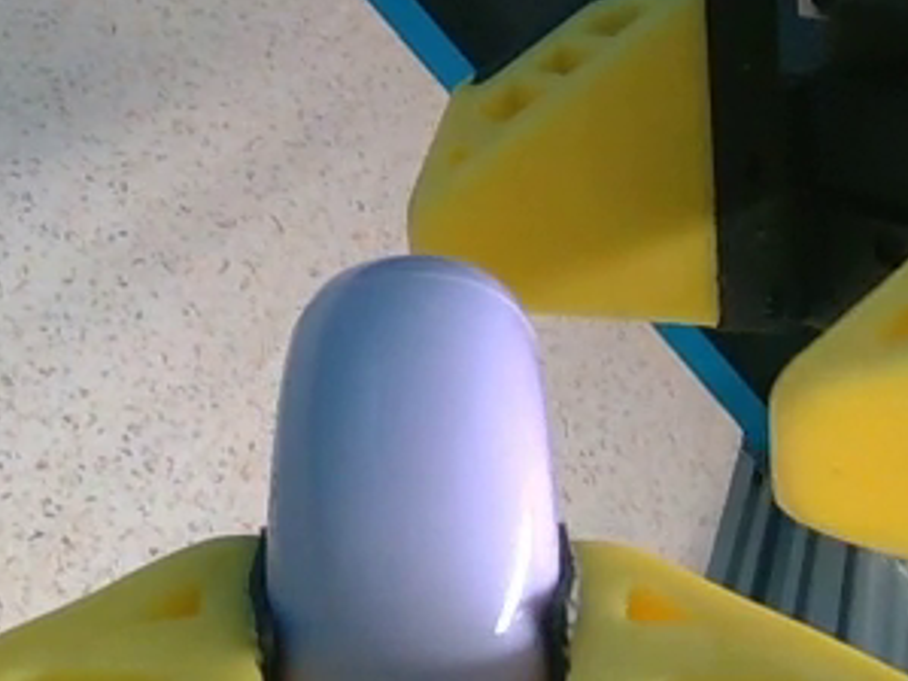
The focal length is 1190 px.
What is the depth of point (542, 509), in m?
0.08
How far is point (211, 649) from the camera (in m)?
0.07
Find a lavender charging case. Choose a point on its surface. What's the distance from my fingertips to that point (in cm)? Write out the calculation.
Where the fingertips would meet: pixel (416, 615), depth ≈ 9.3 cm
Lavender charging case: pixel (411, 551), depth ≈ 7.2 cm
Forward = object depth − fingertip depth = 7.2 − 9.3 = -2.1 cm
Right of the fingertips ≈ -0.1 cm
Down from the fingertips ≈ -1.2 cm
Distance = √(forward² + right² + down²) = √((-2.1)² + (-0.1)² + (-1.2)²) = 2.4 cm
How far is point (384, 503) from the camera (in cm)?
7.4
